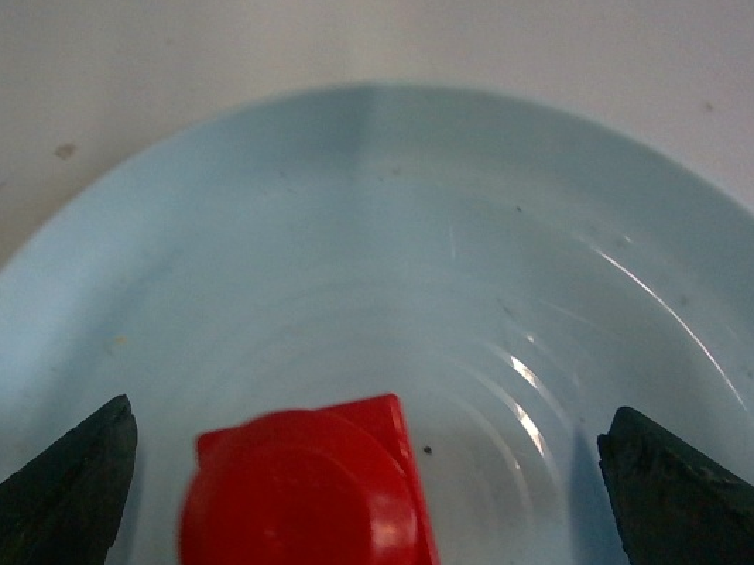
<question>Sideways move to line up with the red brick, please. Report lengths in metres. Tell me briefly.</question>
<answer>Just about 0.010 m left.</answer>
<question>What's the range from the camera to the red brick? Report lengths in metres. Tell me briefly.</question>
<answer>Looks like 0.068 m.</answer>
